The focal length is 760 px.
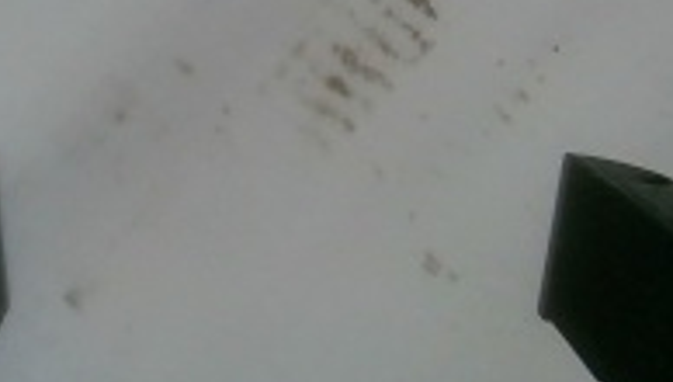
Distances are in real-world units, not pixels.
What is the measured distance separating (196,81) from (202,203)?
0.048m

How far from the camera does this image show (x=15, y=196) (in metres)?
0.285

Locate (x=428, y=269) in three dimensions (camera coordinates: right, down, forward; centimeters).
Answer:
(3.5, 3.1, 31.4)

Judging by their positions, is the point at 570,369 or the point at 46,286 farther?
the point at 570,369

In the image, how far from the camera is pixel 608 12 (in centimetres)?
31.4

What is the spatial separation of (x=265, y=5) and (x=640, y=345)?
8.93 inches

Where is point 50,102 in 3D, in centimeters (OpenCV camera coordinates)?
(-11.3, -3.5, 28.3)

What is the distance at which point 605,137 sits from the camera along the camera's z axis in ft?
1.048

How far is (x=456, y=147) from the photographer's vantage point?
0.311 metres

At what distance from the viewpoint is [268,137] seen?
0.978ft

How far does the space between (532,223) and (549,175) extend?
20 millimetres

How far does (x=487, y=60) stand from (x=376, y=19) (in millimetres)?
47

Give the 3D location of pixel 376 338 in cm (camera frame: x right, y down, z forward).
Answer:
(1.4, 5.9, 31.4)

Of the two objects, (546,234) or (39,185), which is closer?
(39,185)

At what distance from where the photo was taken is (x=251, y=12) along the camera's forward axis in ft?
0.959

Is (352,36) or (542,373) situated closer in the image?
(352,36)

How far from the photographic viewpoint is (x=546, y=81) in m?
0.313

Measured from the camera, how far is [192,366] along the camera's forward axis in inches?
11.92

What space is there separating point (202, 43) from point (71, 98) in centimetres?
5.7

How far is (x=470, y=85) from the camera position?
30.9 centimetres

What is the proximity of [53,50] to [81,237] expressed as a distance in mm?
75
